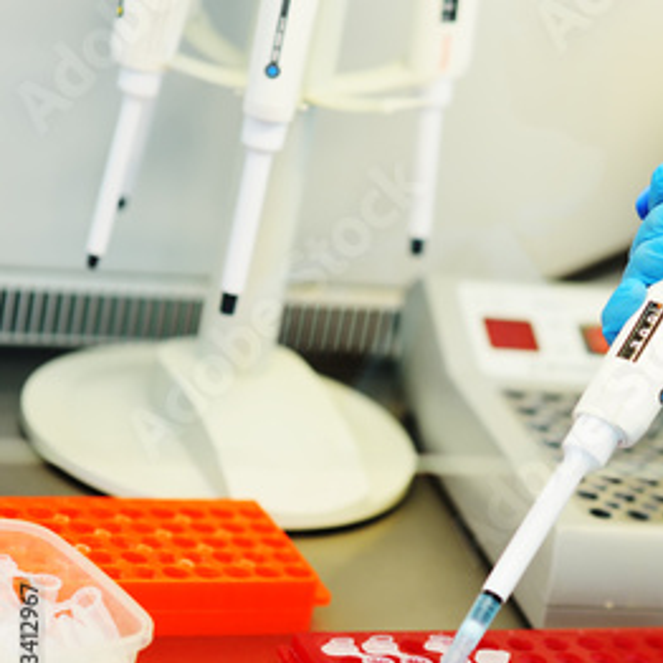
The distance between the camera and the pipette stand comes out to 1.137 m.
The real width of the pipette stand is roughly 0.175 m.
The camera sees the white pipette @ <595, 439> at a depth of 0.910 m.
